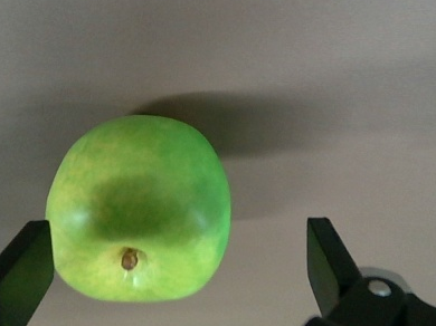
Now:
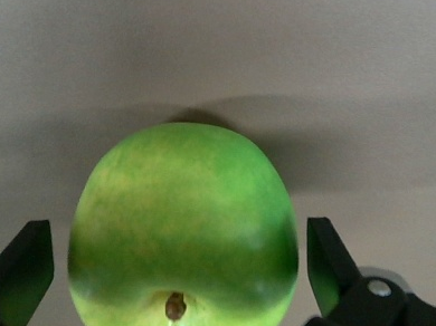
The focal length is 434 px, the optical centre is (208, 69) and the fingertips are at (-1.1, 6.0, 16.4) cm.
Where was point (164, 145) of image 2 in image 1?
[120, 134]
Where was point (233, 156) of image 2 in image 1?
[175, 143]
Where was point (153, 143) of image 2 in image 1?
[112, 133]
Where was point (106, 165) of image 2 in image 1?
[75, 150]
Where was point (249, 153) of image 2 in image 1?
[190, 139]
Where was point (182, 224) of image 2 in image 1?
[130, 194]
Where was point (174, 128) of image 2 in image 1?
[131, 120]
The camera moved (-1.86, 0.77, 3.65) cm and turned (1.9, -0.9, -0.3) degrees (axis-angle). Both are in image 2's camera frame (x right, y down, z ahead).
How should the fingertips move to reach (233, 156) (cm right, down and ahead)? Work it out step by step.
In image 1: (175, 143)
Lens distortion: small
Without the rotation = (175, 143) rotated by (-1.9, 0.9, 0.3) degrees = (181, 158)
Disparity in x = 181 - 233 = -52 px
Pixels from centre = 181 - 208 = -27 px
Depth = (focal length * move right - pixels from centre * move ahead) / disparity = (434 * (-1.86) - (-27) * 3.65) / (-52) = (-807.24 - (-98.55)) / (-52) = -708.69 / (-52) = 13.6 cm
Right of the camera = (x - centre x) * depth / focal length = (233 - 208) * 13.6 / 434 = 0.8 cm
Down from the camera = (y - centre y) * depth / focal length = (156 - 69) * 13.6 / 434 = 2.7 cm
Offset = (right, down, depth) - fingertips = (0.8, 2.7, 13.6) - (-1.1, 6.0, 16.4) = (1.9, -3.3, -2.8) cm
Between the fingers? no
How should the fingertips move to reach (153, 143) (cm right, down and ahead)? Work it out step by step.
In image 1: (112, 133)
Lens distortion: small
Without the rotation = (112, 133) rotated by (-1.9, 0.9, 0.3) degrees = (118, 147)
Disparity in x = 118 - 153 = -35 px
Pixels from centre = 118 - 208 = -90 px
Depth = (focal length * move right - pixels from centre * move ahead) / disparity = (434 * (-1.86) - (-90) * 3.65) / (-35) = (-807.24 - (-328.5)) / (-35) = -478.74 / (-35) = 13.7 cm
Right of the camera = (x - centre x) * depth / focal length = (153 - 208) * 13.7 / 434 = -1.7 cm
Down from the camera = (y - centre y) * depth / focal length = (143 - 69) * 13.7 / 434 = 2.3 cm
Offset = (right, down, depth) - fingertips = (-1.7, 2.3, 13.7) - (-1.1, 6.0, 16.4) = (-0.6, -3.7, -2.7) cm
Between the fingers? no
